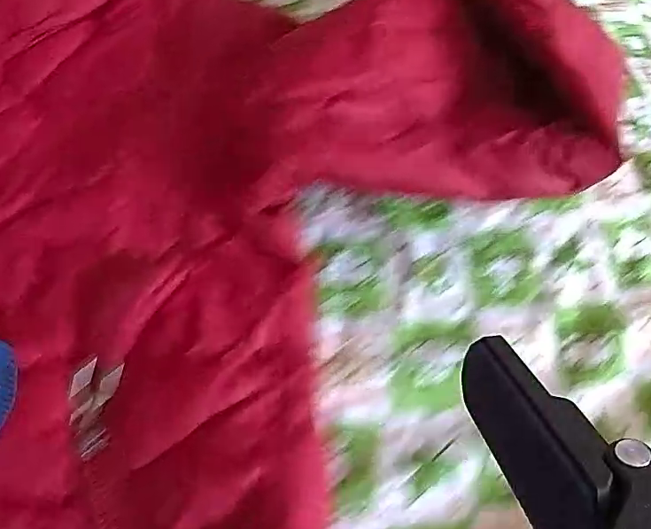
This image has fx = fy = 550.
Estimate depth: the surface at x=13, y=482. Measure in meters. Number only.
0.197

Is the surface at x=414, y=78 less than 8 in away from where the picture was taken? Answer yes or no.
no

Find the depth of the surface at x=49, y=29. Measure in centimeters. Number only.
33.4

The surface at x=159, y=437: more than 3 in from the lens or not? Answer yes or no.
yes

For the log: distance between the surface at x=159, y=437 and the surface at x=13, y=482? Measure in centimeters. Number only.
7.3

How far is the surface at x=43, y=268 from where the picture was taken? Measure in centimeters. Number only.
24.6

